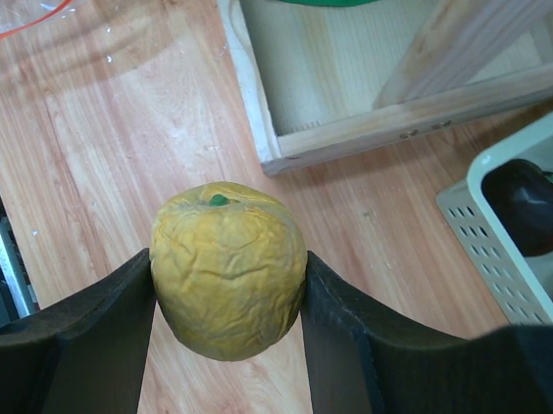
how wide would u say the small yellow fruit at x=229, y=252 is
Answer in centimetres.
Approximately 5.0 cm.
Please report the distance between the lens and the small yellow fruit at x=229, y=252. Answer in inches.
Approximately 4.4 in.
